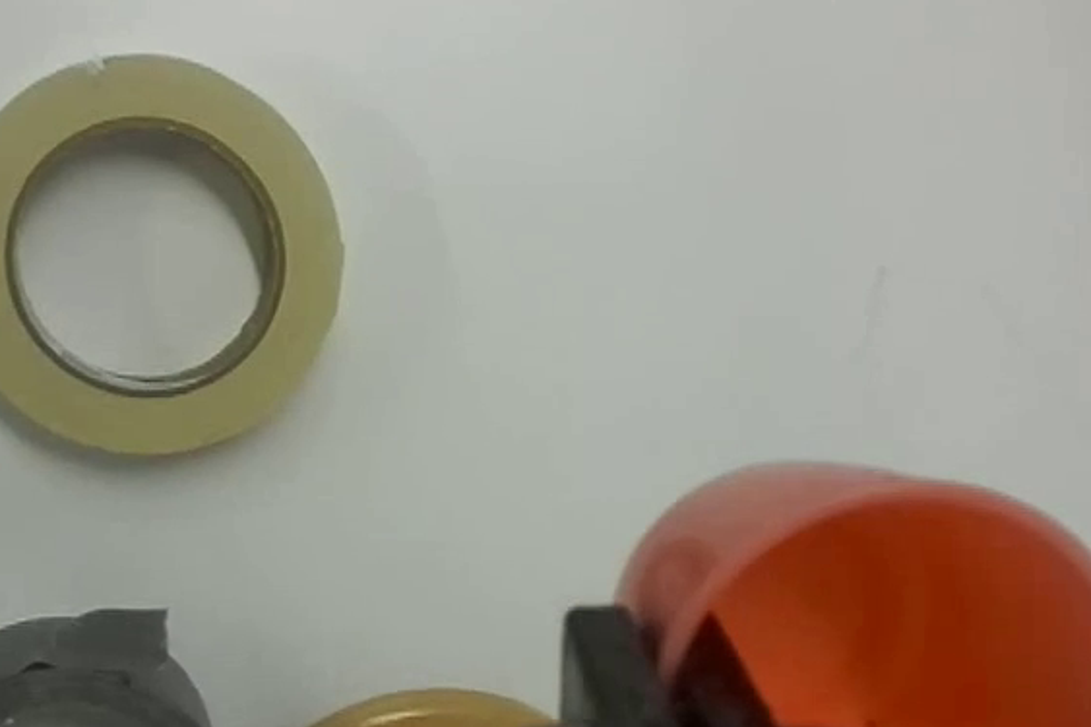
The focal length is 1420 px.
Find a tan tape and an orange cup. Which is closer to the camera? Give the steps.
Tan tape: pixel (181, 413), depth ~ 43.6 cm
Orange cup: pixel (921, 617), depth ~ 18.7 cm
Depths: 18.7 < 43.6
Closer: orange cup
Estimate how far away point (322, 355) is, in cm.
46.3
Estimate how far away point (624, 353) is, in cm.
48.4
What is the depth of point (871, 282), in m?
0.496
